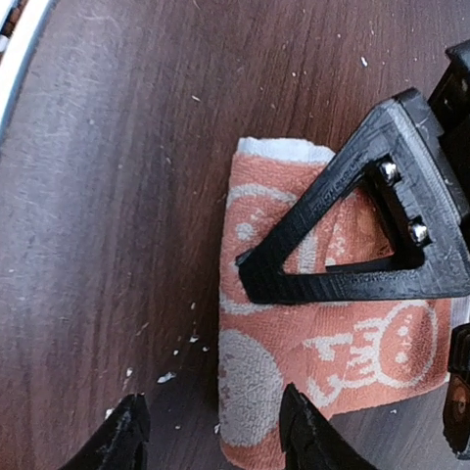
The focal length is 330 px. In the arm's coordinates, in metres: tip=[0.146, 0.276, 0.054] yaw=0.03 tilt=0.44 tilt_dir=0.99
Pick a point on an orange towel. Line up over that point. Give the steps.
Orange towel: pixel (354, 354)
Going straight down, the gripper lands at: (186, 352)
Gap right in the picture ~ 0.081 m
Gap up in the picture ~ -0.009 m
Picture right, in the arm's axes = (cos(yaw), sin(yaw)) = (cos(0.03), sin(0.03)) = (1.000, 0.030)
Picture up, in the arm's axes = (-sin(yaw), cos(yaw)) = (-0.030, 1.000)
Move = gap right * picture right + gap up * picture up = 0.081 * (1.000, 0.030) + (-0.009) * (-0.030, 1.000) = (0.081, -0.007) m
Goal = tip + move = (0.146, 0.276) + (0.081, -0.007) = (0.227, 0.269) m
Length of the move = sqrt(0.081**2 + (-0.007)**2) = 0.081 m
Lined up before moving (within 0.02 m)? 0.081 >= 0.02, so no
